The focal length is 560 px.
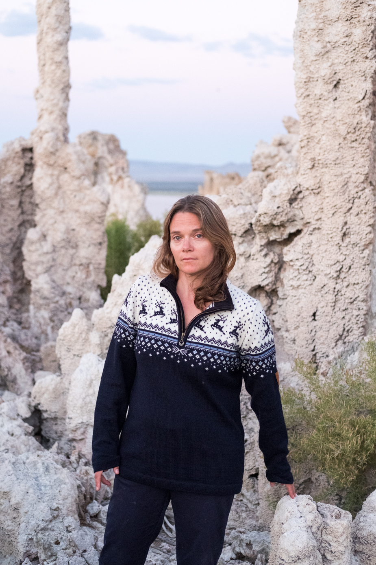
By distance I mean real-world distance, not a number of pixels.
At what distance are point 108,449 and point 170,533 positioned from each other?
4.51 ft

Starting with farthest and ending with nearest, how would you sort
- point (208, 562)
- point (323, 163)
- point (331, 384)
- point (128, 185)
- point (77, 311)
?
point (128, 185) > point (77, 311) > point (323, 163) > point (331, 384) > point (208, 562)

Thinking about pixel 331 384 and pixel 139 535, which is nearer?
pixel 139 535

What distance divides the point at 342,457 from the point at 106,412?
1208 mm

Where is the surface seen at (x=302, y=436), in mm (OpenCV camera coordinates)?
(611, 823, 3015)

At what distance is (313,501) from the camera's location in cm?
246

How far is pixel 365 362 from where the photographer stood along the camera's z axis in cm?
309

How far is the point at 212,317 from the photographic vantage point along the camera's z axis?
2197mm

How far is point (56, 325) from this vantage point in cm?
611

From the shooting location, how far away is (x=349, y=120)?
3.59 meters

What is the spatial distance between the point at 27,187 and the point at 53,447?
3316 millimetres

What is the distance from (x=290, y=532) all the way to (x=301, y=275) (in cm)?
192

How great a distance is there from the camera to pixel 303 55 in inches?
146

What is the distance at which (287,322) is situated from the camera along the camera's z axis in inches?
154

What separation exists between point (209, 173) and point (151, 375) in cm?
1898

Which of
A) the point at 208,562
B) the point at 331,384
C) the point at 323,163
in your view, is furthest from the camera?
the point at 323,163

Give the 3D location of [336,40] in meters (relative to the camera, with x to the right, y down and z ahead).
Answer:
(0.94, -1.53, 3.59)

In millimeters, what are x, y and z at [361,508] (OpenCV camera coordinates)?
(832, 1079, 2691)

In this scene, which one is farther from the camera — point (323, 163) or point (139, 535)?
point (323, 163)

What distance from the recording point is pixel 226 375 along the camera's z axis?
2.17 metres

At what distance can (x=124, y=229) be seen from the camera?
1037cm

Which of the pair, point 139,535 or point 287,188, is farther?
point 287,188

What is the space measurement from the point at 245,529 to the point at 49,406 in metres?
1.74
